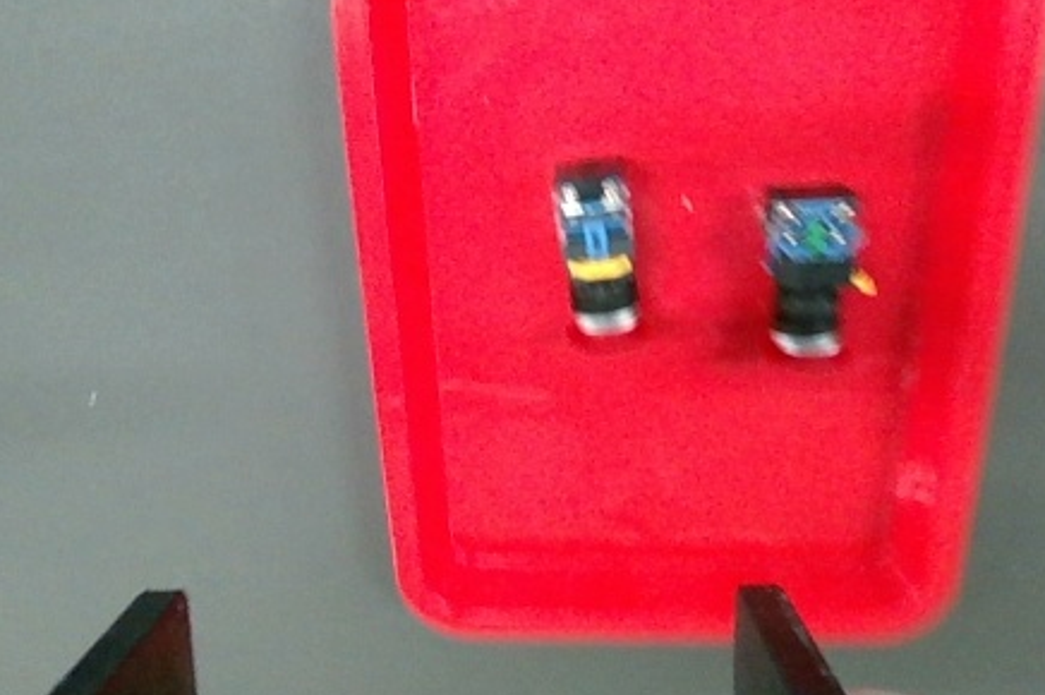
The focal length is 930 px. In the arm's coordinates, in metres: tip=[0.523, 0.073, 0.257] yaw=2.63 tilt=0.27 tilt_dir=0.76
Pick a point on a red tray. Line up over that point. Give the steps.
Red tray: pixel (590, 490)
Spot straight below the gripper: (547, 237)
Gap right in the image ≈ 0.018 m
Gap up in the image ≈ -0.129 m
Image right, in the arm's axes = (cos(yaw), sin(yaw)) = (cos(2.63), sin(2.63)) = (-0.872, 0.490)
Image up, in the arm's axes = (-sin(yaw), cos(yaw)) = (-0.490, -0.872)
Move = gap right × image right + gap up × image up = 0.018 × (-0.872, 0.490) + (-0.129) × (-0.490, -0.872) = (0.048, 0.121) m
New position = tip + move = (0.523, 0.073) + (0.048, 0.121) = (0.571, 0.194) m
Distance to move = √(0.048² + 0.121²) = 0.130 m
Lined up already (within 0.02 m)? 0.130 ≥ 0.02, so no
